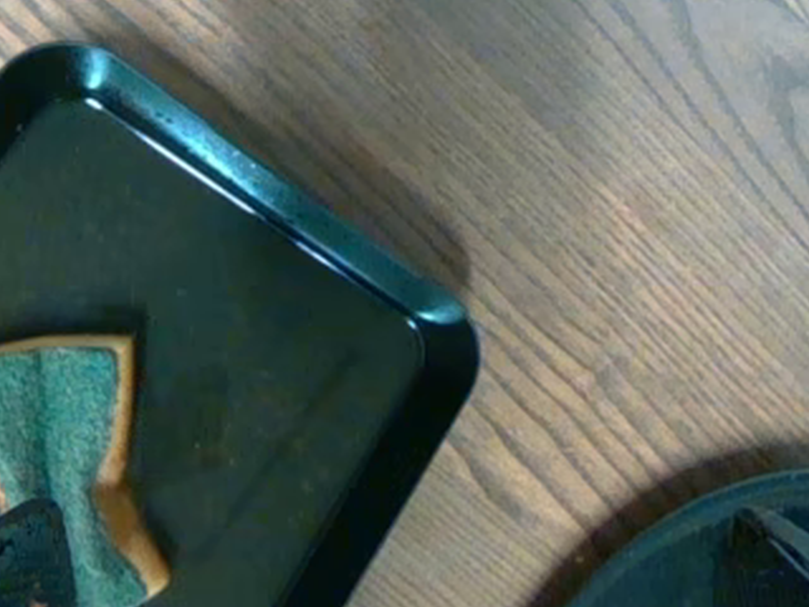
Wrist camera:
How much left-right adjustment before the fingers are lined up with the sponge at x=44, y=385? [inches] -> left: 4
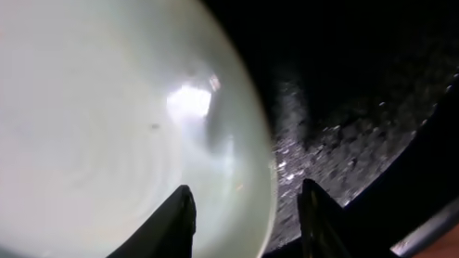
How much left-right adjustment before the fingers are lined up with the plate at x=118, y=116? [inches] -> left: 2
